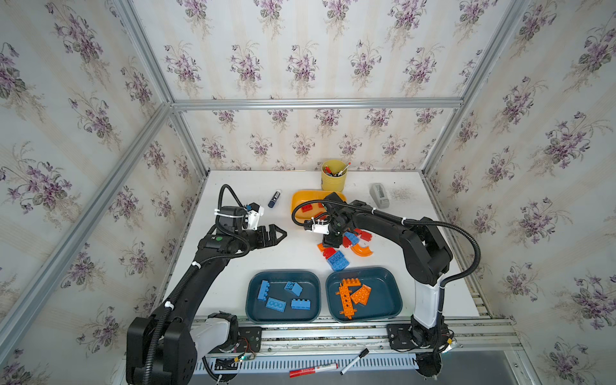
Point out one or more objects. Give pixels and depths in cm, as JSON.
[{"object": "blue lego brick flat", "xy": [262, 294], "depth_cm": 80.2}, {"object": "blue sloped lego brick", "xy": [295, 288], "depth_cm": 82.3}, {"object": "blue lego brick", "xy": [271, 303], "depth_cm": 80.6}, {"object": "grey stapler", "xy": [377, 190], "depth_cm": 111.7}, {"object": "blue glue stick", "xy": [274, 197], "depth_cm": 109.9}, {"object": "yellow pen cup", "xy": [334, 172], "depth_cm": 110.1}]
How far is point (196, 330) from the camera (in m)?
0.531
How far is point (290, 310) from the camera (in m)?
0.788
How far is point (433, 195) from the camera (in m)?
1.209
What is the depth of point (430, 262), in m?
0.511
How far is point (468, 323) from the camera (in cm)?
79.2
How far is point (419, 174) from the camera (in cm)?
125.2
